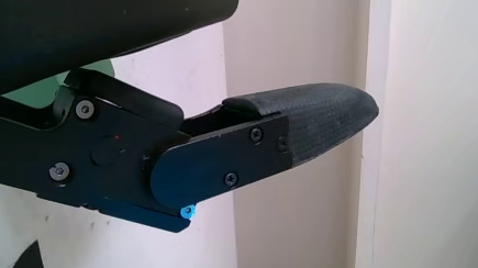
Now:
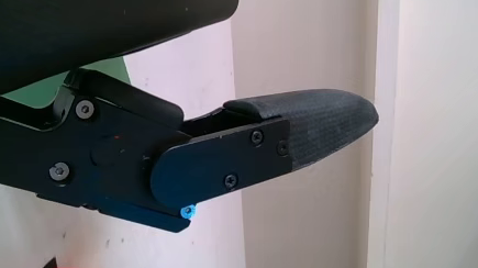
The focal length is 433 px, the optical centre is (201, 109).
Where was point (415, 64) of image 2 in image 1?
[407, 48]
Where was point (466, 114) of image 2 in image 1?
[456, 98]
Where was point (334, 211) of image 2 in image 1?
[325, 195]
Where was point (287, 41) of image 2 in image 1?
[279, 24]
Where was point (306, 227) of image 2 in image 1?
[296, 211]
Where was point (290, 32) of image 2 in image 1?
[282, 15]
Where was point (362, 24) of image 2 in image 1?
[354, 8]
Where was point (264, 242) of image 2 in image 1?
[255, 225]
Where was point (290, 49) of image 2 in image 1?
[282, 33]
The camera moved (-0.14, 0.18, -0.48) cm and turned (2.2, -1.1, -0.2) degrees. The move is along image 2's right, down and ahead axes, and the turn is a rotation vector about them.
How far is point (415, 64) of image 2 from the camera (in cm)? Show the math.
Same point in image 1: (407, 48)
Lens distortion: small
Corrected for the turn = (407, 48) rotated by (-2.2, 1.1, 0.2) degrees = (416, 65)
Disparity in x = 416 − 415 = 1 px, too small to triangulate
Depth by eye ≈ 59.4 cm
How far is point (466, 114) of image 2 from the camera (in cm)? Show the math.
Same point in image 1: (456, 98)
Lens distortion: small
Corrected for the turn = (456, 98) rotated by (-2.2, 1.1, 0.2) degrees = (467, 116)
Disparity in y = 116 − 114 = 2 px, too small to triangulate
Depth by eye ≈ 60.7 cm
